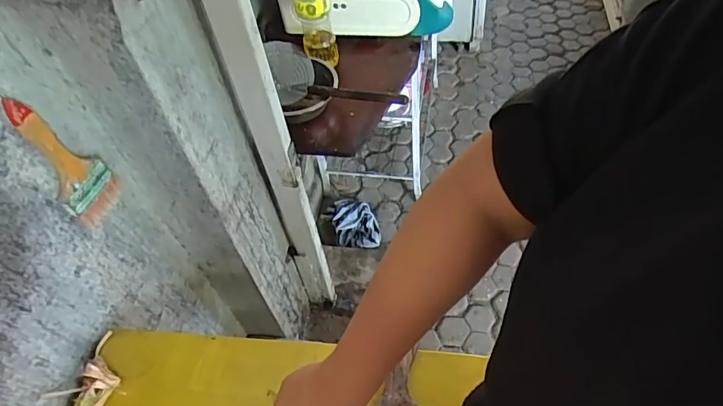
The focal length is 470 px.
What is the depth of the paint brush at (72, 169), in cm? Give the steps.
Opposite edges: (1, 96), (98, 222)
True span parallel to the image plane ~ 21.3 cm
Span in pixels = sqrt((98 - 1)**2 + (222 - 96)**2) = 159 px
Distance = focal length * true span / span in pixels = 470 * 21.3 / 159 = 63.0 cm
